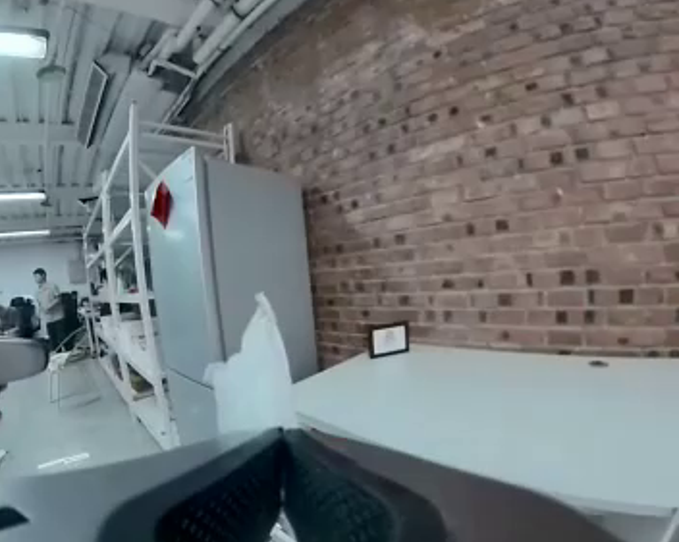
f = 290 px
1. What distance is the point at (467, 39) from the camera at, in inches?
34.5 in
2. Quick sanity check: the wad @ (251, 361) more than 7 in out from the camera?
No
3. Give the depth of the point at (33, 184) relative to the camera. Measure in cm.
275.8 cm
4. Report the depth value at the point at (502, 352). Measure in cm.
91.0 cm
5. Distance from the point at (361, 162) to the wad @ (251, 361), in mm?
1179 mm
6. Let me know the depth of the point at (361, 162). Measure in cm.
118.9 cm
